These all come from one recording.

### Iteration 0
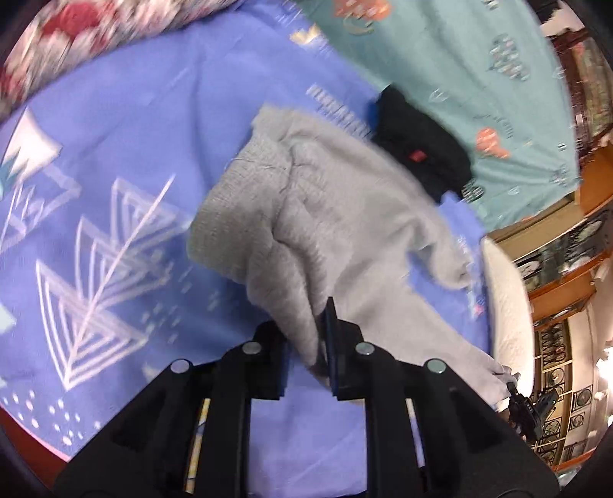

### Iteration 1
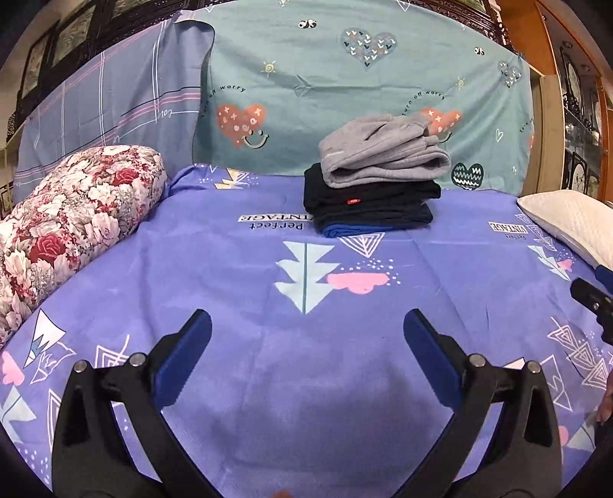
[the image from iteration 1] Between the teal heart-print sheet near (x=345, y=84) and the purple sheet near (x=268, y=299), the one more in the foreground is the purple sheet.
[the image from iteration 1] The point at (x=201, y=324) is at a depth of 9.9 cm.
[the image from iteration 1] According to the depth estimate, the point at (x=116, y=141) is 54.8 cm from the camera.
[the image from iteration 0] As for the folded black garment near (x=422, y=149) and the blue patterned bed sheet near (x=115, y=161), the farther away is the folded black garment.
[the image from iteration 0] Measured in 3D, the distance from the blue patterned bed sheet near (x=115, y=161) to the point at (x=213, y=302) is 16.1 cm.
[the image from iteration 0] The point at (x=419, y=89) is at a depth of 48.7 cm.
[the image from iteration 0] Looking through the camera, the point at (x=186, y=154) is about 20.3 cm away.
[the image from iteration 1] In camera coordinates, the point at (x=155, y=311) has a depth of 25.8 cm.
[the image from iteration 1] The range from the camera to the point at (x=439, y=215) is 49.1 cm.
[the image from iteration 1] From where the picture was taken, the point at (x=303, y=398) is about 17.7 cm away.
